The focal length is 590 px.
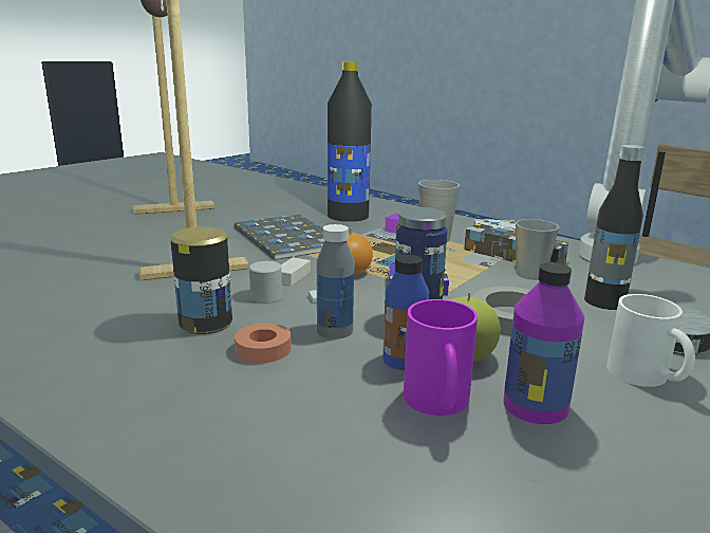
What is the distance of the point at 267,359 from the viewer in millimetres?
689

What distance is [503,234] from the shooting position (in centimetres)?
103.0

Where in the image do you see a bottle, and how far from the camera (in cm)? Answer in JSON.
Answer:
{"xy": [544, 349], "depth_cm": 55.2}

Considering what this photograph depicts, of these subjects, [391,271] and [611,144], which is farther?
[611,144]

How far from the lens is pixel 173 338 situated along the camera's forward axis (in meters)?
0.743

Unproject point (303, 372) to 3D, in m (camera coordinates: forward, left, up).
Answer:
(0.670, 0.057, -0.119)

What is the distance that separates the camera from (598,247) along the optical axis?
2.703 feet

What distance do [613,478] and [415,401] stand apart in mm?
196

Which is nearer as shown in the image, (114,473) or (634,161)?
(114,473)

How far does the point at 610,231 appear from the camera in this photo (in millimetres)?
803

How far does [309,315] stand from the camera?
31.82 inches

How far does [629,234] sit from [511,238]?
0.782 feet

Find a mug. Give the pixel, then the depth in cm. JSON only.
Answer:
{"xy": [434, 354], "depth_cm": 57.0}

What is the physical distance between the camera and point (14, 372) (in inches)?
26.30

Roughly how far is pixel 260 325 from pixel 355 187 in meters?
0.535

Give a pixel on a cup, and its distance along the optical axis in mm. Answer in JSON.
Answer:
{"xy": [534, 245], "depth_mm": 915}

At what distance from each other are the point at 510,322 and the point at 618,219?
8.49 inches

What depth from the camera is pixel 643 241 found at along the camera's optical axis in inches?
93.93

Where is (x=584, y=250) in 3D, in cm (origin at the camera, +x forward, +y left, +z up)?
(102.8, -40.8, 2.9)
